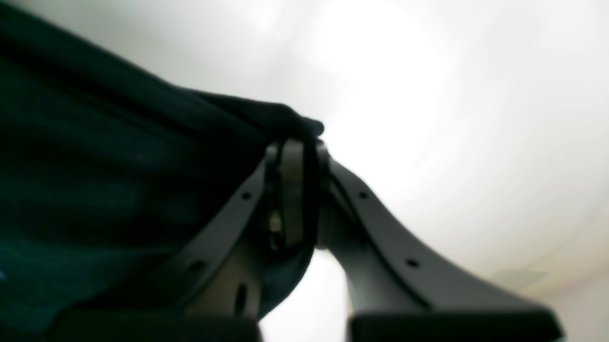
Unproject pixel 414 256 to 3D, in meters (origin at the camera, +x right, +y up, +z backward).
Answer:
(0.025, -0.020, -0.060)

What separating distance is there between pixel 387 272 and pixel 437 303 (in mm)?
13

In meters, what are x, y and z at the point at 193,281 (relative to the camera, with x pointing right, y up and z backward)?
(-0.023, -0.022, -0.053)

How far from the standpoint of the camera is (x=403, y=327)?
3.7 cm

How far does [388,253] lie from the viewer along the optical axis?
6.0 centimetres

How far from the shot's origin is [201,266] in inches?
2.28

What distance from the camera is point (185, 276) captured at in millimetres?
54

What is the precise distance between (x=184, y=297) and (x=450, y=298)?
5.0 centimetres

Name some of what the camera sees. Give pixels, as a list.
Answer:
- cloth [95,166]

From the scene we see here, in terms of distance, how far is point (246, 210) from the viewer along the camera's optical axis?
0.078 metres

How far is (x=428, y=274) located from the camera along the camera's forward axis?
55 mm

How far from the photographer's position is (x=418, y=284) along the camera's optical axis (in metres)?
0.052

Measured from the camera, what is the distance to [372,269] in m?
0.066

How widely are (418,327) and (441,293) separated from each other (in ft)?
0.052
